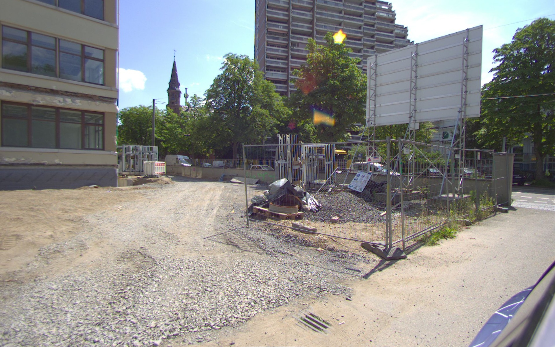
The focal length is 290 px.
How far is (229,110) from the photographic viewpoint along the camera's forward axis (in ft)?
97.2

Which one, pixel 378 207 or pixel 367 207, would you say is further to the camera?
pixel 378 207

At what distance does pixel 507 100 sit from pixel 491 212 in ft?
71.8

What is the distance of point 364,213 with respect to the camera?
877 cm

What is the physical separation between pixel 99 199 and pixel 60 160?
31.4 feet

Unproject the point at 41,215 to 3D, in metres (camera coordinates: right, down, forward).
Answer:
(-6.43, 1.21, 7.93)

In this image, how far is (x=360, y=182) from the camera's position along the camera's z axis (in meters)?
12.4

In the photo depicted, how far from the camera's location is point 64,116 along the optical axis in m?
20.6

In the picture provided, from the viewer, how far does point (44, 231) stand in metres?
6.28

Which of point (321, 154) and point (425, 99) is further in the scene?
point (321, 154)

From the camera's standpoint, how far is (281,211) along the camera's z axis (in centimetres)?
740

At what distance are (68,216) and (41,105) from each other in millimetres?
13637

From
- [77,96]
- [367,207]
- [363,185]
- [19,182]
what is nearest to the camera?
[367,207]

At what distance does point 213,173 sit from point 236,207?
710 inches

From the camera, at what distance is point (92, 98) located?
1911 cm

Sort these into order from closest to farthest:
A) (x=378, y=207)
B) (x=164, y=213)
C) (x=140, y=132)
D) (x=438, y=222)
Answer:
(x=438, y=222) → (x=164, y=213) → (x=378, y=207) → (x=140, y=132)

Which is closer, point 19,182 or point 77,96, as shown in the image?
point 19,182

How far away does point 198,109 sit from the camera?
128 feet

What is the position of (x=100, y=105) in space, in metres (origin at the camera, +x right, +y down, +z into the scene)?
(-11.66, -4.20, 19.29)

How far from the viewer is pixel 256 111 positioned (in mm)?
28086

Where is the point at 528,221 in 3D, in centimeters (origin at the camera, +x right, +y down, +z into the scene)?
(689, 134, 777)

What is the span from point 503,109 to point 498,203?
2047 centimetres

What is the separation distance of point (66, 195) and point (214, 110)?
73.4 feet
